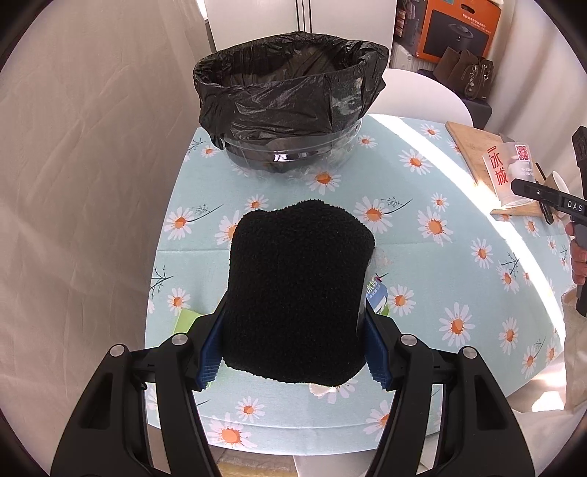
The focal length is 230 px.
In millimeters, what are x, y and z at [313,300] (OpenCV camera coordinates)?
(7, 22, 80)

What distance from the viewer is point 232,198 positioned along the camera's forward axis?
0.350m

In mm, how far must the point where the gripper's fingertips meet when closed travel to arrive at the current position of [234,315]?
52

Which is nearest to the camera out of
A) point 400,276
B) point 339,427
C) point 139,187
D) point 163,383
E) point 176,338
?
point 163,383

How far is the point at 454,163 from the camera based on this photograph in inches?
14.01

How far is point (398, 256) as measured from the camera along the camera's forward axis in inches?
11.35

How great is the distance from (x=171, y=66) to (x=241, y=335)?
91.2cm

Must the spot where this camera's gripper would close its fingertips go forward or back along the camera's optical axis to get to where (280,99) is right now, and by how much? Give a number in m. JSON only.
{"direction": "forward", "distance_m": 0.058}

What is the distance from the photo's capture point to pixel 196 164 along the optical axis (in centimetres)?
39.3

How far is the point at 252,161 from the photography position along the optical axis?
0.983 feet

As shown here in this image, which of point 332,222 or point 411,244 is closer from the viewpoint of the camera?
point 332,222

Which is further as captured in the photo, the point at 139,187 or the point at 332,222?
the point at 139,187

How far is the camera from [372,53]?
0.618 ft

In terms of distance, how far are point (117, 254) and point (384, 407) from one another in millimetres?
608

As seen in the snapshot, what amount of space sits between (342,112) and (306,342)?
0.795 ft

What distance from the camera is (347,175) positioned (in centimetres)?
35.2

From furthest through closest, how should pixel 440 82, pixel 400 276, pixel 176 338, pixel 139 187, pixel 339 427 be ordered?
1. pixel 440 82
2. pixel 139 187
3. pixel 400 276
4. pixel 339 427
5. pixel 176 338

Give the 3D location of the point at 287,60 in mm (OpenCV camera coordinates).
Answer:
(-10, -330, 323)

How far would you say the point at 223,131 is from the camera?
23.4 cm

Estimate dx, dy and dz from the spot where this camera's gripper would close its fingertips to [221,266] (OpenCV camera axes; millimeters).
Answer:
(-98, 4, 171)

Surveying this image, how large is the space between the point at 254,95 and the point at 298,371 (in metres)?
0.219

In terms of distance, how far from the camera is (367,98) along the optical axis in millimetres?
230

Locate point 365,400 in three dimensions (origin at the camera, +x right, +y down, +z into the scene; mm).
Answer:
(89, 198, 213)

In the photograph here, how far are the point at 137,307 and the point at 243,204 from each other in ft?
1.434

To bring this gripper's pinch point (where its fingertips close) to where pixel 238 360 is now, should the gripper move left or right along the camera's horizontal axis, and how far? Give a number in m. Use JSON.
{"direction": "left", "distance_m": 0.021}

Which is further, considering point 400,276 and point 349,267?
point 400,276

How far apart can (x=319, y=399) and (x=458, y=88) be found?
3.968 ft
